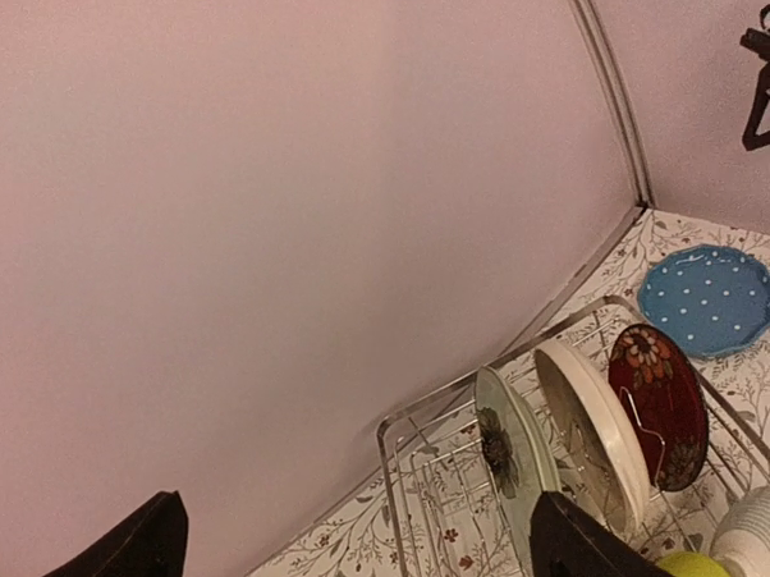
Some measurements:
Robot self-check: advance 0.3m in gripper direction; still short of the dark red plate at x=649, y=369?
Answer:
no
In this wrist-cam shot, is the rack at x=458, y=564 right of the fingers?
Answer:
yes
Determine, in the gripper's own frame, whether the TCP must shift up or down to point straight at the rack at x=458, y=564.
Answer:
down
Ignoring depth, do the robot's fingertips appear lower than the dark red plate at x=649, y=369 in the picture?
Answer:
yes
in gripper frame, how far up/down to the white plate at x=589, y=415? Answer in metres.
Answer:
0.095m down
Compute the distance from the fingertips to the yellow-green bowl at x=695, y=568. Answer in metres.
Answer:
roughly 0.293m
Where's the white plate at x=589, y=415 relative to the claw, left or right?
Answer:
right
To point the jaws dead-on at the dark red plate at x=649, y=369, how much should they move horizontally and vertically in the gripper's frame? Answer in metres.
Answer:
0.266m to the right, then 0.114m down
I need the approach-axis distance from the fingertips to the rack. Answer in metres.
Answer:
roughly 0.176m
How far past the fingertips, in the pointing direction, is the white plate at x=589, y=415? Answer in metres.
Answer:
roughly 0.140m
